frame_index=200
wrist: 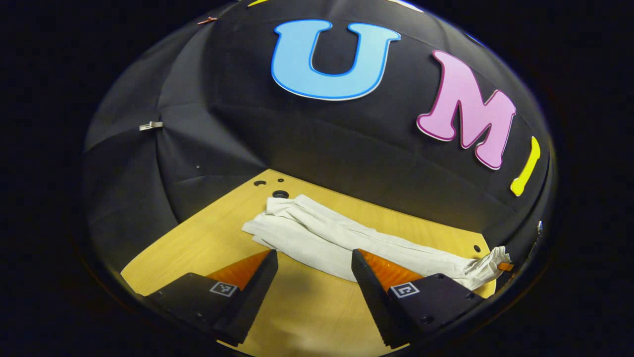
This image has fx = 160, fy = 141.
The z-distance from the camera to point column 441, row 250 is 33.1 cm.
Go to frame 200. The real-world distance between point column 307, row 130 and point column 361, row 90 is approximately 19.0 cm.
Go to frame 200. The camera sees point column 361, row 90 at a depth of 29.6 cm.
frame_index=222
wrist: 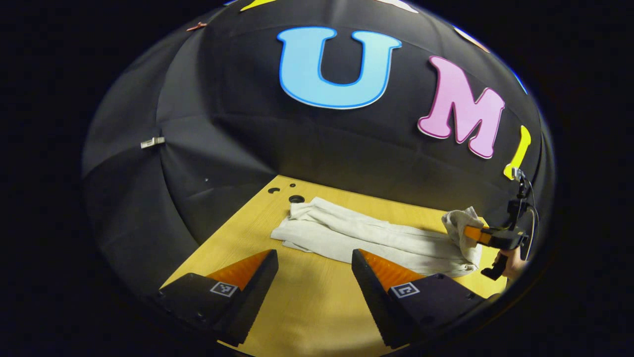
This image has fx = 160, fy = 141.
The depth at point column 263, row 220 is 39.8 cm.
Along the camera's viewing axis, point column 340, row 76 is 30.9 cm out.
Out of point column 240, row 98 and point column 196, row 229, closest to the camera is point column 240, row 98.
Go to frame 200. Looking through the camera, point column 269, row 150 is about 52.0 cm away.
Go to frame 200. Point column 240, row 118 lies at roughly 44.9 cm from the camera.
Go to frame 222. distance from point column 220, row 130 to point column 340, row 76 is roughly 45.6 cm
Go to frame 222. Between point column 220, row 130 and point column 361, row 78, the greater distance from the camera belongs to point column 220, row 130.
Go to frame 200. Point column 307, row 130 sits 41.7 cm from the camera.
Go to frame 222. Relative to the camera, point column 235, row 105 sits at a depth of 41.7 cm.
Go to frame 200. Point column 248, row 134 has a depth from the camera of 49.4 cm.
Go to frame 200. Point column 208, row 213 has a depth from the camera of 32.8 cm.
